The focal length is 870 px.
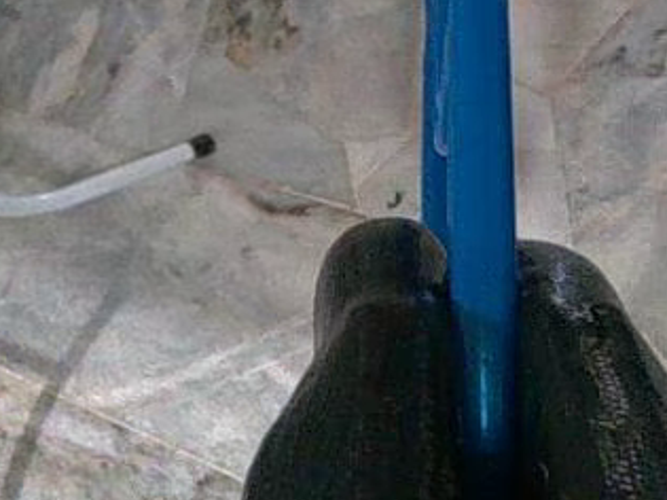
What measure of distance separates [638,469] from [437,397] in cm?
1.6

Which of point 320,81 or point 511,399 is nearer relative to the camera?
point 511,399

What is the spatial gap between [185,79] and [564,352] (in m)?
1.088

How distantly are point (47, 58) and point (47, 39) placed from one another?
35mm

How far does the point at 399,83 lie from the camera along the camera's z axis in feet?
3.319

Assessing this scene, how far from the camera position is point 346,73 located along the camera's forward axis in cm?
104.1

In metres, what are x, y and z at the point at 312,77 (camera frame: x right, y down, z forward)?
(-0.024, -0.213, 1.055)

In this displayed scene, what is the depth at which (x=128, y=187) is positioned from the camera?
105.5cm

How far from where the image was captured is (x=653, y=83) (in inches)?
36.09

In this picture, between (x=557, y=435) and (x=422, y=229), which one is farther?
(x=422, y=229)

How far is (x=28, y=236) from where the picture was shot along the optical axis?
106.6cm

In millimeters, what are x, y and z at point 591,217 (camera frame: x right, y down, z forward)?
(266, -34, 862)

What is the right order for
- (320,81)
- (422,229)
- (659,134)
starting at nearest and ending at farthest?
1. (422,229)
2. (659,134)
3. (320,81)

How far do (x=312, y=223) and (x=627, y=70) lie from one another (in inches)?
15.44

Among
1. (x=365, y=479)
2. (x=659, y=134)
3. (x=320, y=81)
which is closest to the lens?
(x=365, y=479)

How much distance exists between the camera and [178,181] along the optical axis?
1037 millimetres

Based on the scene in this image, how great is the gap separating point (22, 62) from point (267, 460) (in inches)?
49.66

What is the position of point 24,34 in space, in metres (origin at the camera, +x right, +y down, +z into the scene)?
(-0.436, -0.306, 1.245)

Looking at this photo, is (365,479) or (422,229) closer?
(365,479)

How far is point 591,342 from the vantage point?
0.071 m

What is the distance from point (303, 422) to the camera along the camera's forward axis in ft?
0.214

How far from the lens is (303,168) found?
99.3 cm

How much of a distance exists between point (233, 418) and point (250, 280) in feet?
0.497
